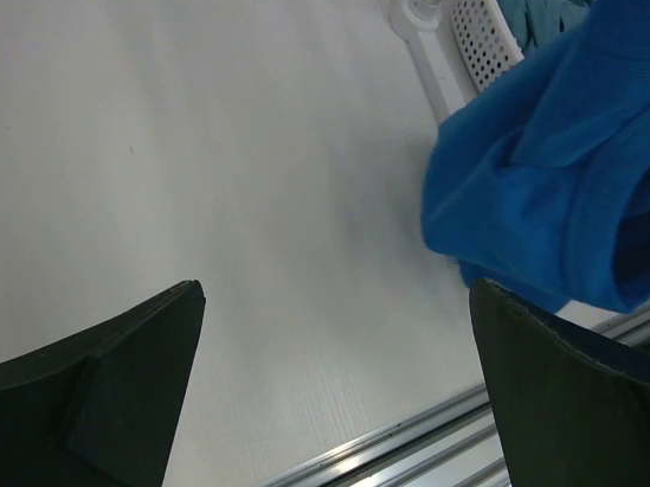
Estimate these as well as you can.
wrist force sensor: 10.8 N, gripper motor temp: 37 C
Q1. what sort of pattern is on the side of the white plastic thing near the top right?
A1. rows of small holes

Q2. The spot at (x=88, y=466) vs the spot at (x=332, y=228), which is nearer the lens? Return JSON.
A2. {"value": "spot at (x=88, y=466)"}

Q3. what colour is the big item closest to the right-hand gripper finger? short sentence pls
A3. It is bright blue.

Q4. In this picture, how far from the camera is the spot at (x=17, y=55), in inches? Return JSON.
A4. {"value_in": 14}

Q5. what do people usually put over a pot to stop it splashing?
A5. a lid

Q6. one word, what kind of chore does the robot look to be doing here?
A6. Laundry

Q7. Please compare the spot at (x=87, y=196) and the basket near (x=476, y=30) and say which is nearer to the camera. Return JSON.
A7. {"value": "spot at (x=87, y=196)"}

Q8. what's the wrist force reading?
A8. 10.8 N

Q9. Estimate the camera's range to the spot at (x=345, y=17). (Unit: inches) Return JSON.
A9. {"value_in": 20}

